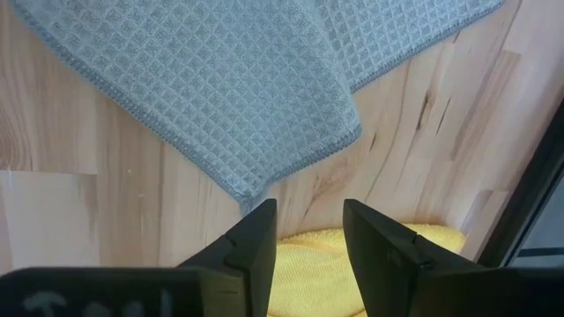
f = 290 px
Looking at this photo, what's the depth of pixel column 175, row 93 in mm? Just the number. 153
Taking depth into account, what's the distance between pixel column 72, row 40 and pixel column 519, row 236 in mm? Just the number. 388
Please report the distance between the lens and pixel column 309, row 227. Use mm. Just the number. 221
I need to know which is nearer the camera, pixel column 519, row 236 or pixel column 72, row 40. pixel column 72, row 40
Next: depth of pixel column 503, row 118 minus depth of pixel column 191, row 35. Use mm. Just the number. 95
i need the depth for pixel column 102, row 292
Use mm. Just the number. 36
